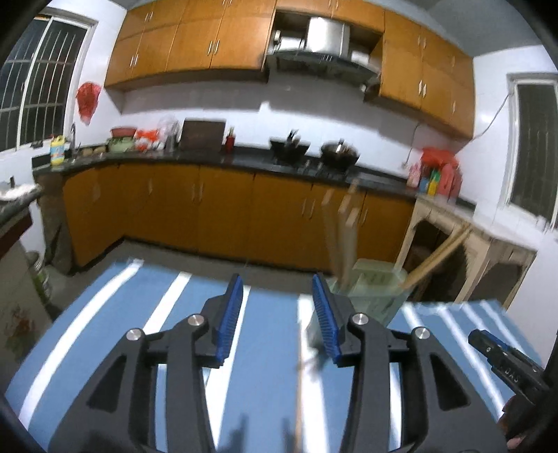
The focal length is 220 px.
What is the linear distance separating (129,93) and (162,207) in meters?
1.569

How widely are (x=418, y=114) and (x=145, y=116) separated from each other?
2701 mm

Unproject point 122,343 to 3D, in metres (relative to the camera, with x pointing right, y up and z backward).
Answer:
(-0.060, -0.045, -0.057)

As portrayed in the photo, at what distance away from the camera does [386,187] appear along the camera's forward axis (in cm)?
144.9

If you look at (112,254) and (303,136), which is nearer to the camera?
(112,254)

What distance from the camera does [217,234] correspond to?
5.051ft

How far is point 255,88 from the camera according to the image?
1648 millimetres

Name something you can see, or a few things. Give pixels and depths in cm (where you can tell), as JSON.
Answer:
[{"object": "blue-and-white striped tablecloth", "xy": [115, 314], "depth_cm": 28.2}, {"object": "pale side table", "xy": [488, 240]}, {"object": "pale green perforated utensil holder", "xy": [370, 289]}]

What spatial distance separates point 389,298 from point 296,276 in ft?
4.539

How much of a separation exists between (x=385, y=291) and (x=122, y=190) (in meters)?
1.908

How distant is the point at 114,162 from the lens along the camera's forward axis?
1.298 meters

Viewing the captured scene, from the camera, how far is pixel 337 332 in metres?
0.075

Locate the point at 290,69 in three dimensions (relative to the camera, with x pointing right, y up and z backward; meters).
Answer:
(0.103, 1.346, -1.463)

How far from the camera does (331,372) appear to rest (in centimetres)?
27.4

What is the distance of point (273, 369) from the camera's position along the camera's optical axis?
27.2cm

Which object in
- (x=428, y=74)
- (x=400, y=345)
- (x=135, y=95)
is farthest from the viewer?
(x=135, y=95)

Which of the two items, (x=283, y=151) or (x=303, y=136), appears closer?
(x=283, y=151)

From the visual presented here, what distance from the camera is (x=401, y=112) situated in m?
1.554
